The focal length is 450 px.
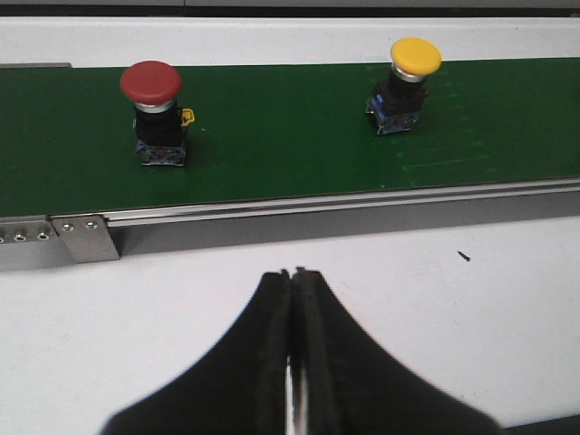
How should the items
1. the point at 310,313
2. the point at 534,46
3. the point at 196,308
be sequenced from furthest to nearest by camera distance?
the point at 534,46, the point at 196,308, the point at 310,313

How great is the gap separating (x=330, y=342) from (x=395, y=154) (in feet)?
1.021

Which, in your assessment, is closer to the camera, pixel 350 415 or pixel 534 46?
pixel 350 415

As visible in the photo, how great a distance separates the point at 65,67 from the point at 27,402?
0.866ft

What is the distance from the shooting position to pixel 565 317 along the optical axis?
391mm

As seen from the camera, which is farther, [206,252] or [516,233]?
[516,233]

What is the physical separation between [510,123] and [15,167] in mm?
410

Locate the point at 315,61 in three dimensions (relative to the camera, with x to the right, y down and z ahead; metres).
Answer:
(0.030, -0.185, 0.528)

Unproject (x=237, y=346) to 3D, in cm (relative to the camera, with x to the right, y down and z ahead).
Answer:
(-0.9, 2.3, 8.1)

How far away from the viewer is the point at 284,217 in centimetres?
41.3

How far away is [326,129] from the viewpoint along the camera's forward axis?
38.0 cm

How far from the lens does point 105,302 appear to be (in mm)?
354

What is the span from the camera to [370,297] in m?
0.381

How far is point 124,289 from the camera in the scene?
0.361 metres

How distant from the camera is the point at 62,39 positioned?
499mm

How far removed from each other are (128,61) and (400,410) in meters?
0.511

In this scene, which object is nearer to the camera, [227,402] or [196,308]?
[227,402]

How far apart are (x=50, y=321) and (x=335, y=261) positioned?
0.228 metres

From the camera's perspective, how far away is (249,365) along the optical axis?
2.93 inches

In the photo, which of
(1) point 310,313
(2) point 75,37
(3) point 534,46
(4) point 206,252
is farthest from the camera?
(3) point 534,46

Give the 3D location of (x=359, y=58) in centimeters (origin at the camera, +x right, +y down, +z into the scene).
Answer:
(8.4, -19.3, 54.0)

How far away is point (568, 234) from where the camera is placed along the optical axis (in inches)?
17.21

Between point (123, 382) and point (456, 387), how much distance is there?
246 millimetres
